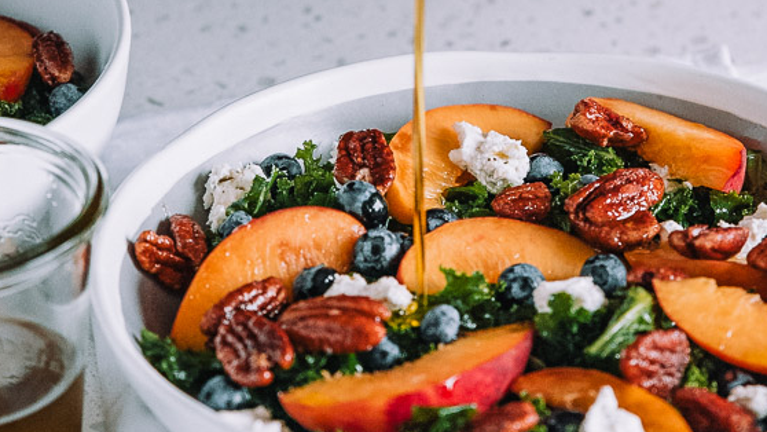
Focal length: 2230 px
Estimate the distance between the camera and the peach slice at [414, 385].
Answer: The range from the camera to the peach slice at [414, 385] is 601 millimetres.
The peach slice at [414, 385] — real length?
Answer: Based on the photo, the length of the peach slice at [414, 385] is estimated at 66 millimetres.
